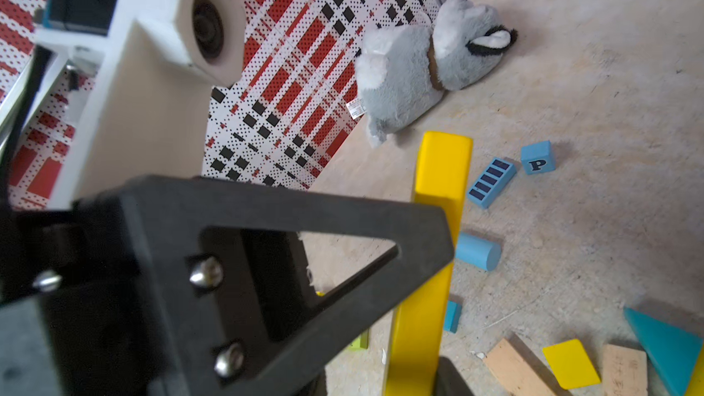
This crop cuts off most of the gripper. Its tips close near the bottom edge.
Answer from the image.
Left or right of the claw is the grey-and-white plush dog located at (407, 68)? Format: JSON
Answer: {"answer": "right"}
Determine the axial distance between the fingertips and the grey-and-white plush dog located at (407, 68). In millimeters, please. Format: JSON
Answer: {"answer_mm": 413}
